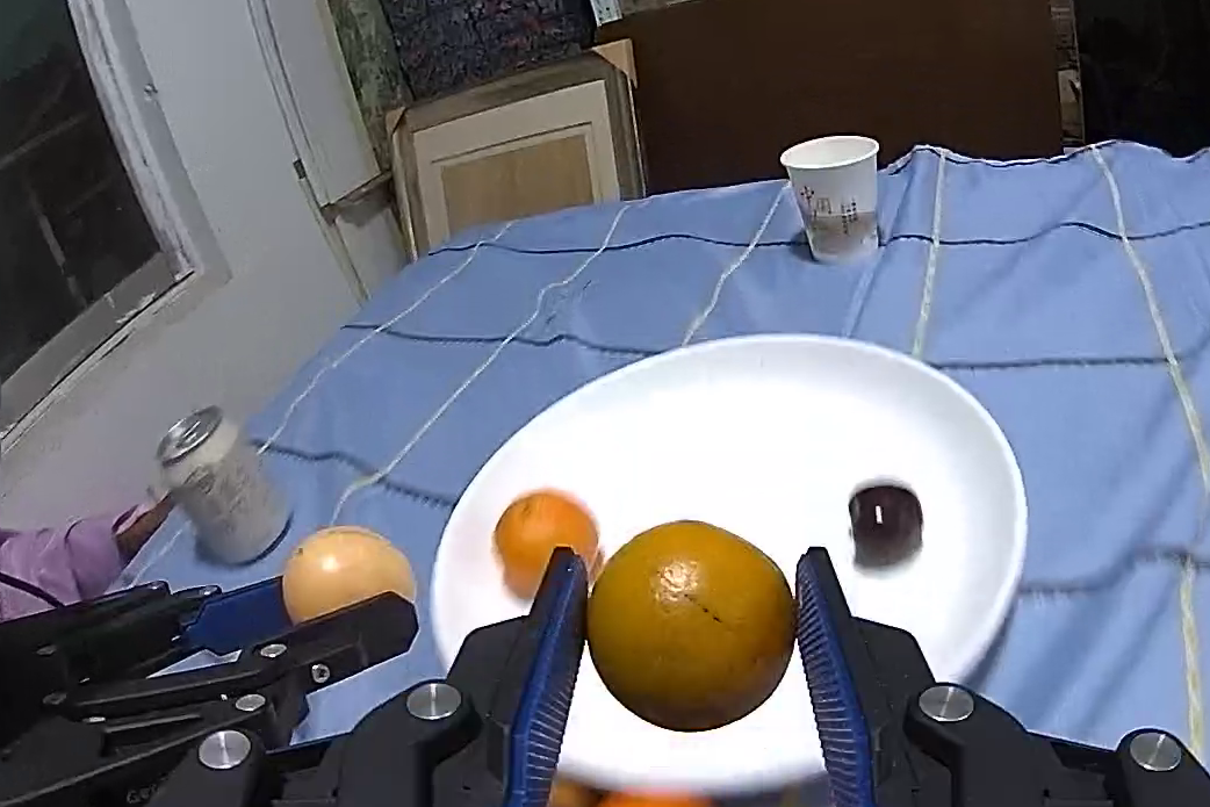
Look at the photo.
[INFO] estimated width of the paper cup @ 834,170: 6 centimetres.
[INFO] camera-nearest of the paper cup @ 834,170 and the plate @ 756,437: The plate.
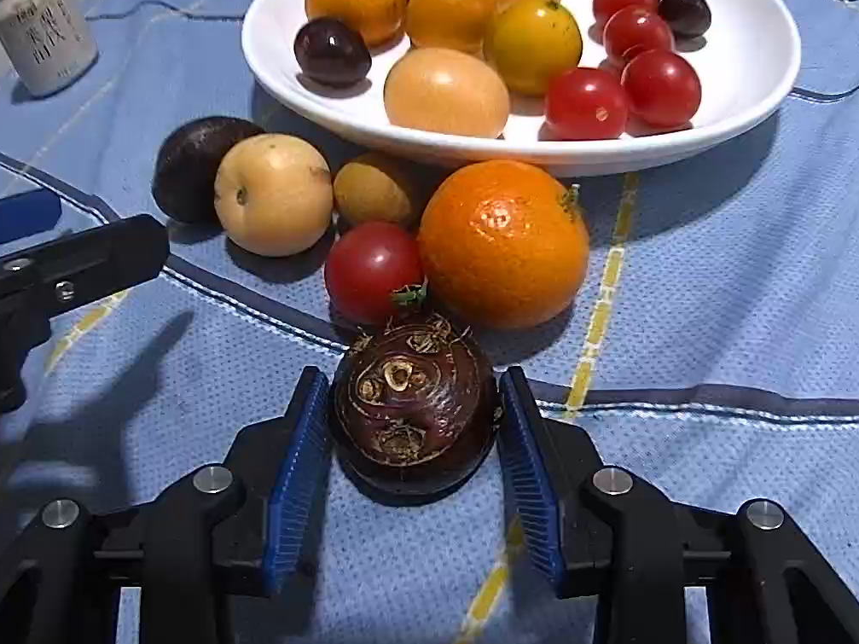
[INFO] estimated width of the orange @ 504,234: 4 centimetres.
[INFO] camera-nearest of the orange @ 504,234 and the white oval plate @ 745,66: The orange.
